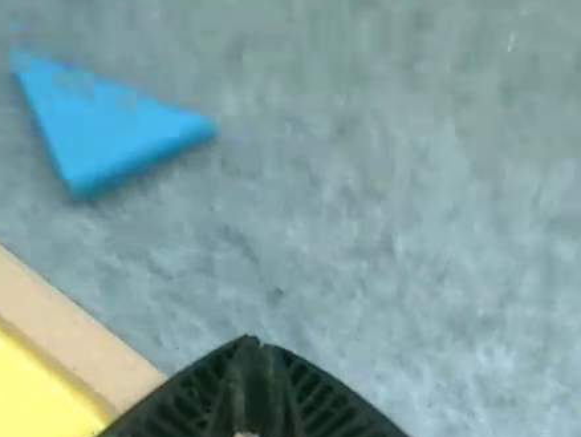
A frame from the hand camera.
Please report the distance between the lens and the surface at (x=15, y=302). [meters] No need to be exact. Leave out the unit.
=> 0.13
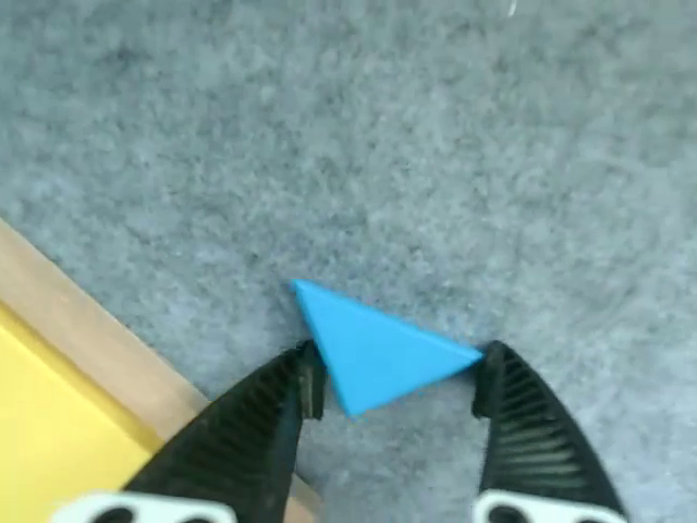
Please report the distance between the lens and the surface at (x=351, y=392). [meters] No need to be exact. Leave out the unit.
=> 0.11
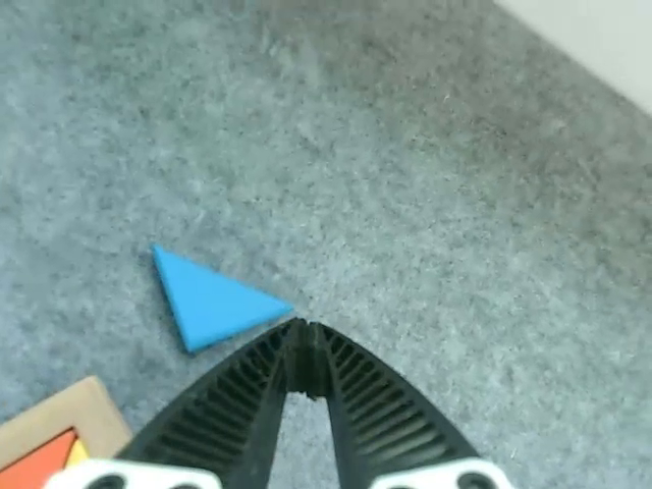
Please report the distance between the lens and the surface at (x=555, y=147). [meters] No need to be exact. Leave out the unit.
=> 0.21
